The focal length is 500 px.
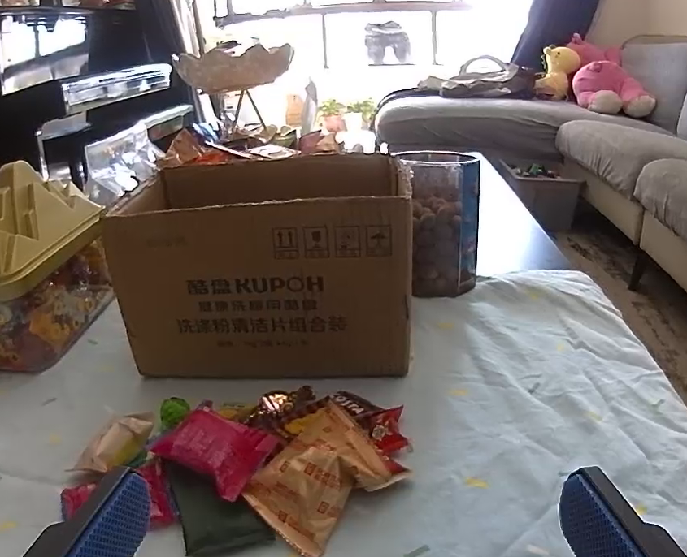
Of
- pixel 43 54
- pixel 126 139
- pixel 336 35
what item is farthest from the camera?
pixel 336 35

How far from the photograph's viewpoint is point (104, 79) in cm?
178.4

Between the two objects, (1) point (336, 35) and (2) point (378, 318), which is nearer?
(2) point (378, 318)

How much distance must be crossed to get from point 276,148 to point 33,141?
1.345 m

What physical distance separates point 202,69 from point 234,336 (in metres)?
0.468

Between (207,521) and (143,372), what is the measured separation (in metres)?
0.181

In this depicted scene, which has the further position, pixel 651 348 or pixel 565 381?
pixel 651 348

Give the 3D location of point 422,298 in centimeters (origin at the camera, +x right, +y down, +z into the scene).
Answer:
(8.1, 2.0, 51.0)

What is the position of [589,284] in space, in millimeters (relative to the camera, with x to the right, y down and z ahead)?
(281, 3, 525)

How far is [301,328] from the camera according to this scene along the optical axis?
374 mm

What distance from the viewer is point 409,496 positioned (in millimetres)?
282

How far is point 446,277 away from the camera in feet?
1.642

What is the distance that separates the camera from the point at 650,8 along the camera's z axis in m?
2.185

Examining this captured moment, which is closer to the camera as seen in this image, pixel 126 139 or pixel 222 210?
pixel 222 210

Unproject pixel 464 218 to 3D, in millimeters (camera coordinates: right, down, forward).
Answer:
(119, -60, 484)

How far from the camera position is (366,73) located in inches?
162.59

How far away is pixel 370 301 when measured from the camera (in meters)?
0.361

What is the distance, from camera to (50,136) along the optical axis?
1.881 metres

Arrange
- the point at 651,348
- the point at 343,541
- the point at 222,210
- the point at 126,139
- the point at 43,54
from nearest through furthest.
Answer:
the point at 343,541
the point at 222,210
the point at 126,139
the point at 651,348
the point at 43,54

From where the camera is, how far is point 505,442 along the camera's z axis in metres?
0.316

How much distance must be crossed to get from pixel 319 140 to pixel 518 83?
70.89 inches

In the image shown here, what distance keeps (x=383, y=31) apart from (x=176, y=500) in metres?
4.372

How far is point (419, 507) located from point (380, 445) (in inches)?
2.12
